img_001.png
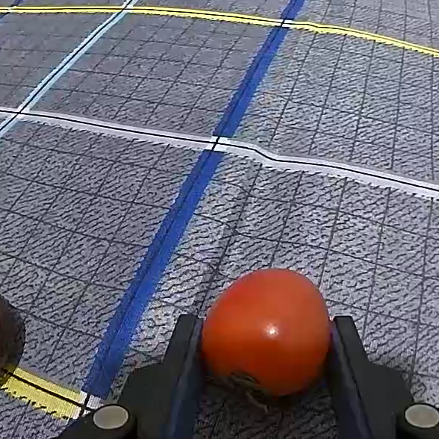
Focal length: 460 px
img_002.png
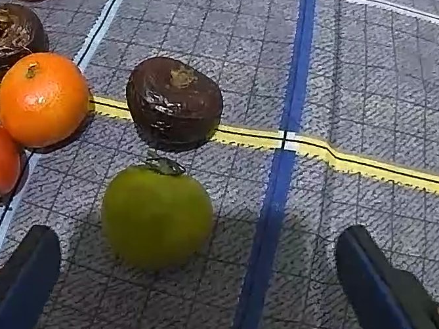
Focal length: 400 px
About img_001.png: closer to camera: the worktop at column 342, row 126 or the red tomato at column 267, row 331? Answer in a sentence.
Of the worktop at column 342, row 126 and the red tomato at column 267, row 331, the shallower in depth is the red tomato.
